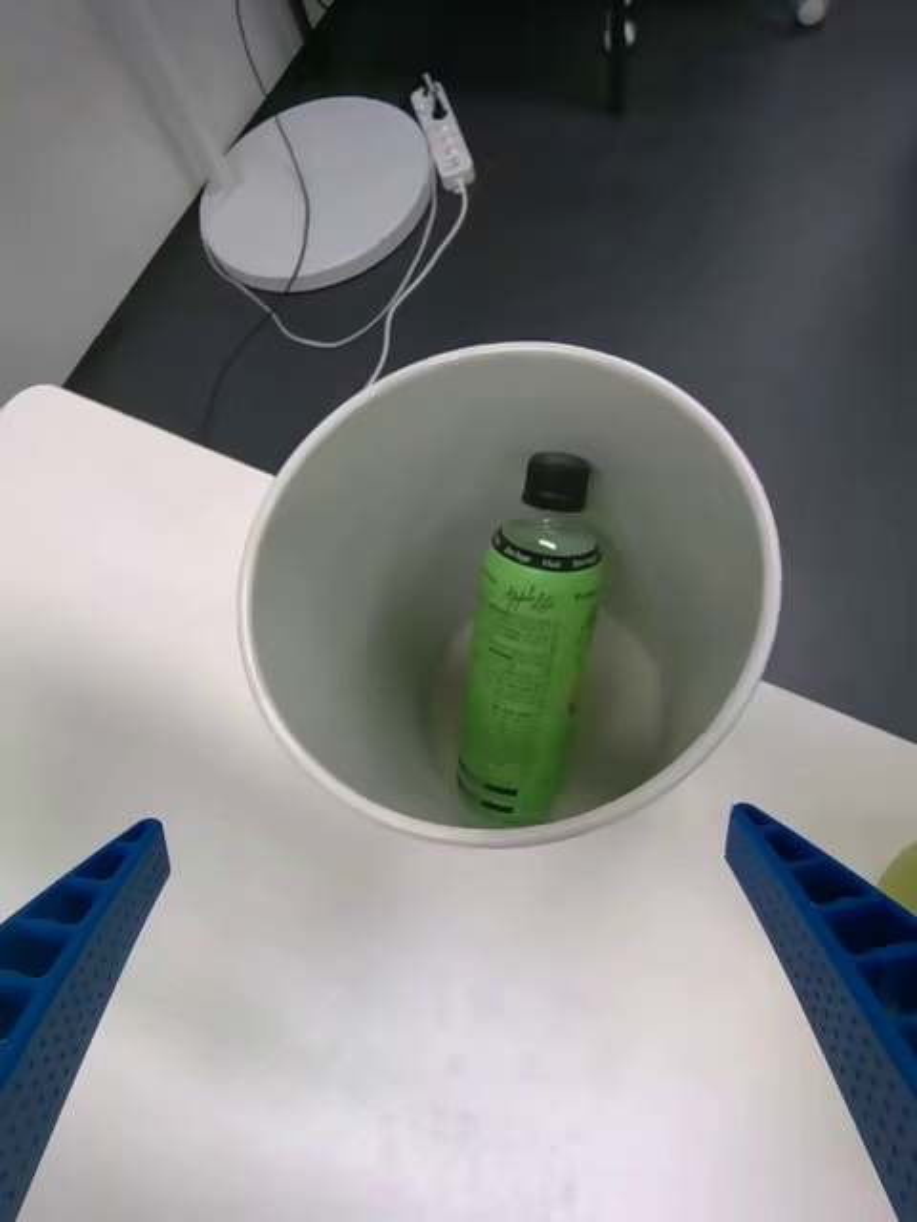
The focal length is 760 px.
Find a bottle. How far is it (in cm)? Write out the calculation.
Pixel: (539, 600)
Edge pixels: (472, 630), (587, 649)
Apparent size = √((587 - 472)² + (649 - 630)²) = 117 px
Physical size ≈ 6.0 cm
Depth = focal length · physical size / apparent size = 760 · 6.0 / 117 = 39.0 cm
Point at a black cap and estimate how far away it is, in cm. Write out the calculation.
Pixel: (545, 482)
Edge pixels: (525, 476), (587, 487)
Apparent size = √((587 - 525)² + (487 - 476)²) = 63 px
Physical size ≈ 3.0 cm
Depth = focal length · physical size / apparent size = 760 · 3.0 / 63 = 36.2 cm
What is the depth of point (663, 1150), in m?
0.396
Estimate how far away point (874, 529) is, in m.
1.216
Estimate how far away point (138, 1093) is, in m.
0.458
